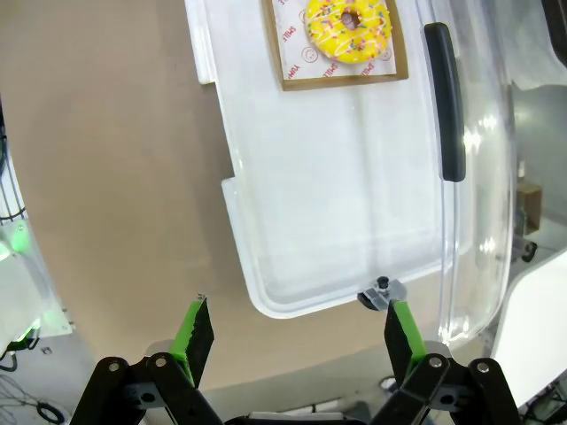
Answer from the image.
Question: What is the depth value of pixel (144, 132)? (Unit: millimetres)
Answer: about 309 millimetres

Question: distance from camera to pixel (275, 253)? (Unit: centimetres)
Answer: about 36.9 centimetres

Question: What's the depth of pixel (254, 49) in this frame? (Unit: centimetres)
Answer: about 29.7 centimetres

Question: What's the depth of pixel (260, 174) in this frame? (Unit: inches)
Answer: about 13.3 inches

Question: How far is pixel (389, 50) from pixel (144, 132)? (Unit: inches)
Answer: about 11.0 inches

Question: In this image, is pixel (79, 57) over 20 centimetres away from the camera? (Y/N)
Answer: Y

